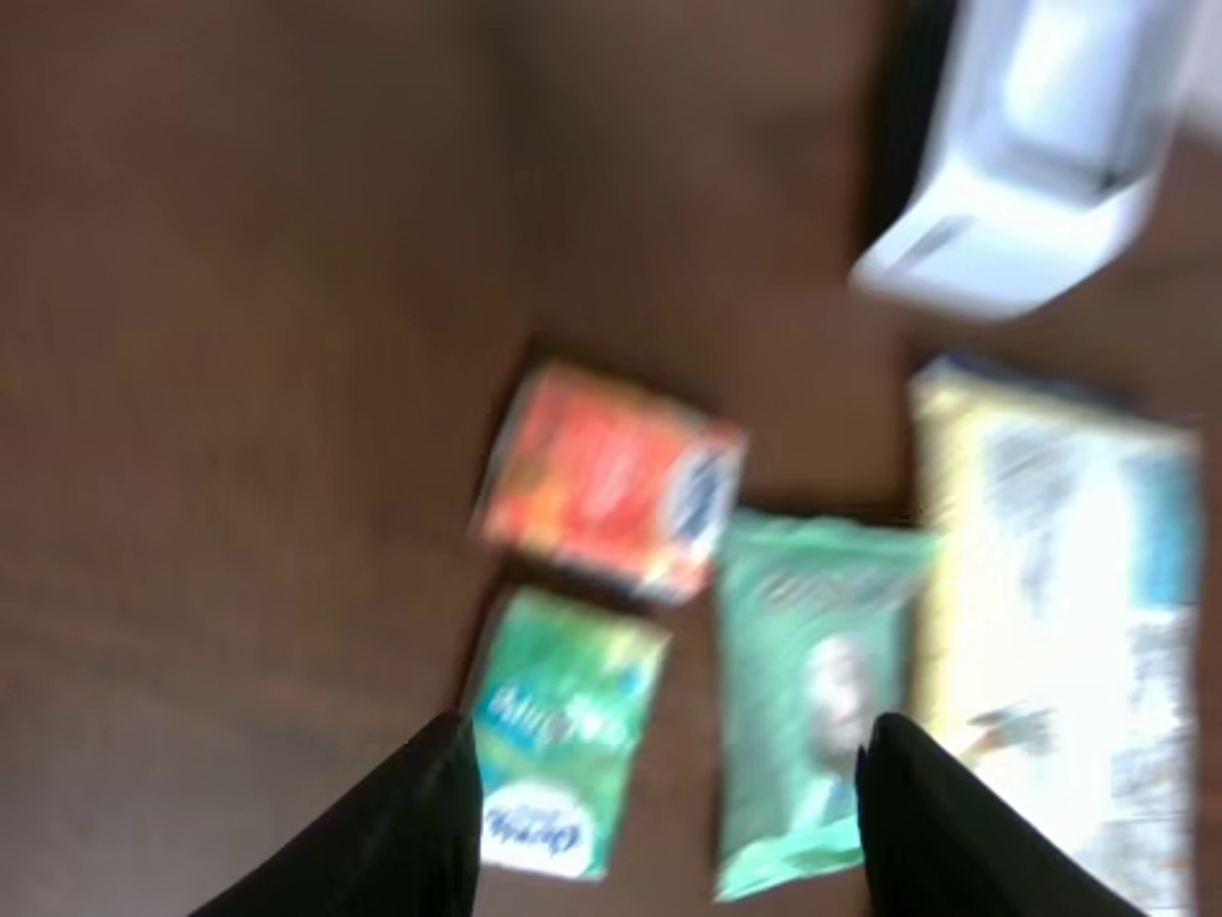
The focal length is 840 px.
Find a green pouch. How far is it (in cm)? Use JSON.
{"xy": [820, 577], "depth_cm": 27.6}
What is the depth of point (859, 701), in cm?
26.4
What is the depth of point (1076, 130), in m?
0.29
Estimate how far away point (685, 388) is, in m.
0.30
